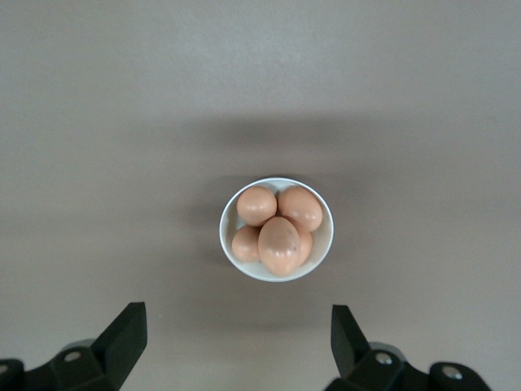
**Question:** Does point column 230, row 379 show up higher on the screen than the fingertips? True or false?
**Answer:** False

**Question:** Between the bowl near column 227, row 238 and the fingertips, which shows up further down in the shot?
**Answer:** The fingertips

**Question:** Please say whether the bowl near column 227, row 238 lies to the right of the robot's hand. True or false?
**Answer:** False

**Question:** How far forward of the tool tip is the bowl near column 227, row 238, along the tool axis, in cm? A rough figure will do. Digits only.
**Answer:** 18

